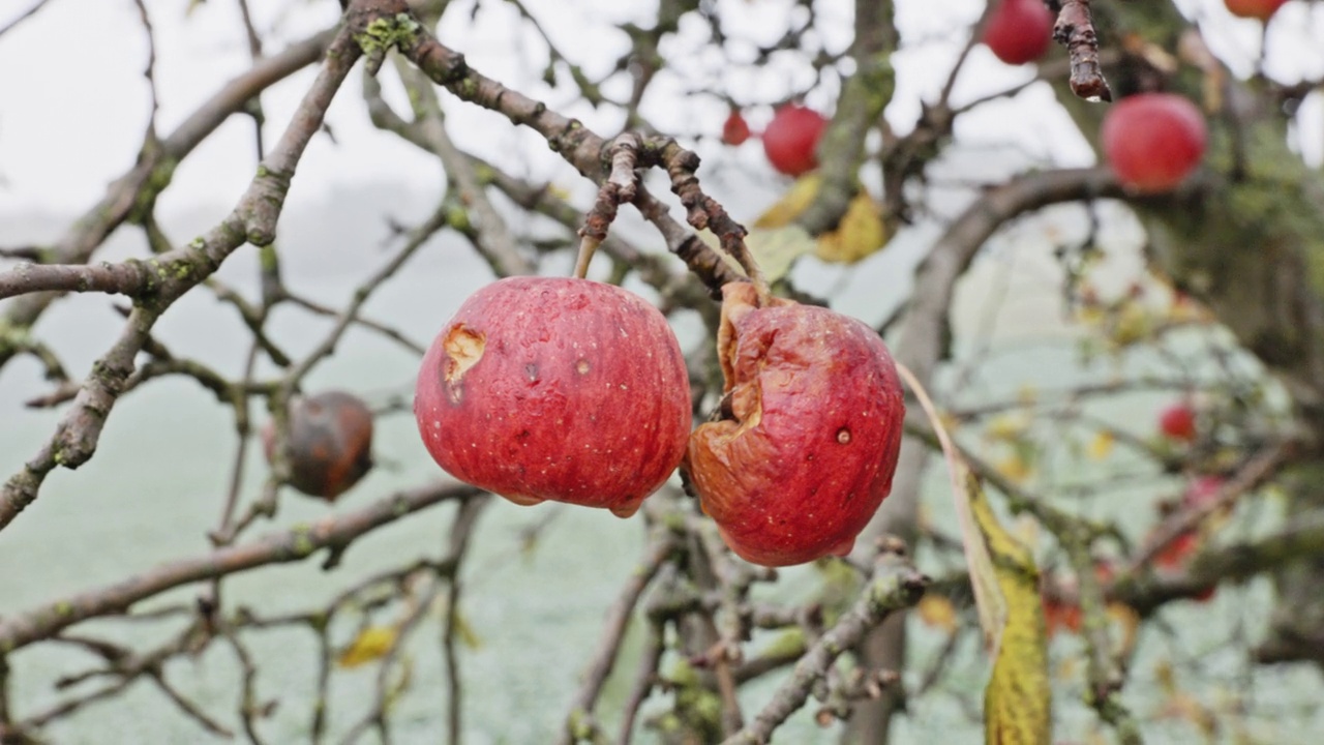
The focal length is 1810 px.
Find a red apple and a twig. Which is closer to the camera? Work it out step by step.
Red apple: at (795, 431), depth ~ 41.9 cm
Twig: at (615, 632), depth ~ 57.6 cm
Compare the depths: 41.9 < 57.6
Closer: red apple
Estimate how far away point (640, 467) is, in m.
0.42
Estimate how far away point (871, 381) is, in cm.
42.1
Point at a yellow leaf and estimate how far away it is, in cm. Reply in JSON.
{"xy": [1016, 637], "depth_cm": 51.9}
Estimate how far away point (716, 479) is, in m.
0.43
